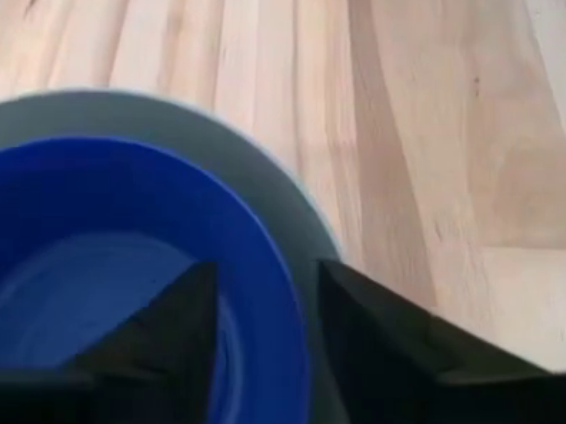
Because of the grey bowl at [195, 122], which side of the frame is the safe lane, left or right?
Right
Which half of the picture would contain the part of the grey bowl at [195, 122], left or right, after a flip that keeps the left and right edges where they are?
Left
